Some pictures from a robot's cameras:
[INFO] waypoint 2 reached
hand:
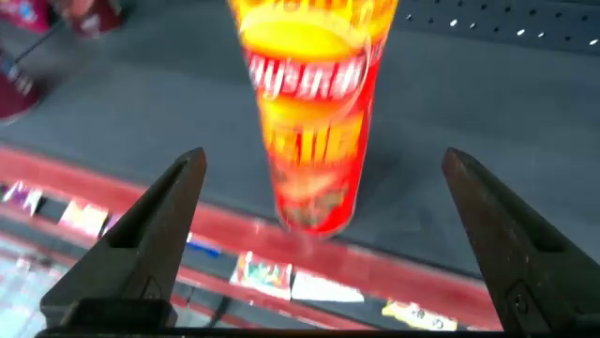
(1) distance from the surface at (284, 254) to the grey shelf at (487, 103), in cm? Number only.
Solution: 25.4
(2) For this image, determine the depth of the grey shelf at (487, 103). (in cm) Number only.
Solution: 31.3
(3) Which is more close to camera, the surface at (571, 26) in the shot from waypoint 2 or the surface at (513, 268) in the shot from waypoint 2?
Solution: surface at (513, 268) in the shot from waypoint 2
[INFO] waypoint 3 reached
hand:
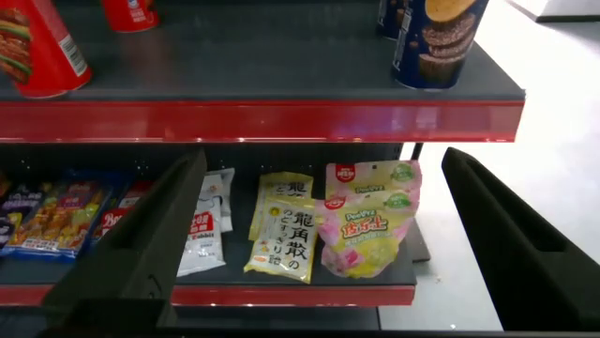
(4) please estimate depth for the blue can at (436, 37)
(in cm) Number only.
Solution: 25.8
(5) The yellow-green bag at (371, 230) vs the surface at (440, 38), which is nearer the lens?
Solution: surface at (440, 38)
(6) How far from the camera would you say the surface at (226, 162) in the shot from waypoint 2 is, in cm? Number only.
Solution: 28.2
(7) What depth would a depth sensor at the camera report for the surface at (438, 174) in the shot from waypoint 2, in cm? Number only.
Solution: 26.5
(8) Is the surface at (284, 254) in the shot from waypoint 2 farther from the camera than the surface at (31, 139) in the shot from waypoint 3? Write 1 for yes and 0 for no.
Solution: 0
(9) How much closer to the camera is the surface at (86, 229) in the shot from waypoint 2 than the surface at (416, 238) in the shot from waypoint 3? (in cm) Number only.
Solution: 57.4
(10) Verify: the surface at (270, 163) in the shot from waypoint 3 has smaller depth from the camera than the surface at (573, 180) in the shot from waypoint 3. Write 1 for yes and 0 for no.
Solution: 1
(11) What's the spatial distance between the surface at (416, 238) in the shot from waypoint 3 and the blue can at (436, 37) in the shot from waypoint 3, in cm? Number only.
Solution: 113.2
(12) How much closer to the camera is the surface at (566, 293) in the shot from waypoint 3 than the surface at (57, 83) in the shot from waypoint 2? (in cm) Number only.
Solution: 28.9
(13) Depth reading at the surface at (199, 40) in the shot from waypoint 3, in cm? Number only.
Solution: 39.7
